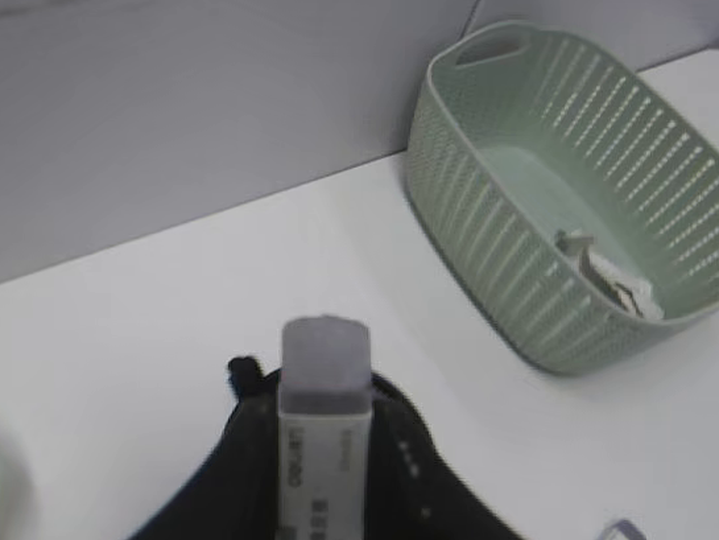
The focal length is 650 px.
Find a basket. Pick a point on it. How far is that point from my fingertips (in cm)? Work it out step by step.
Where the fingertips would meet: pixel (320, 445), depth ≈ 12.0 cm
Basket: pixel (540, 139), depth ≈ 48.1 cm
Ahead = object depth − fingertip depth = 48.1 − 12.0 = 36.1 cm
Right of the fingertips ≈ 16.8 cm
Down from the fingertips ≈ -13.1 cm
Straight-line distance = √(ahead² + right² + down²) = √(36.1² + 16.8² + (-13.1)²) = 41.9 cm
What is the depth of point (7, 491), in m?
0.296
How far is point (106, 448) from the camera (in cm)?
31.4
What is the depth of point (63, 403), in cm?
32.3
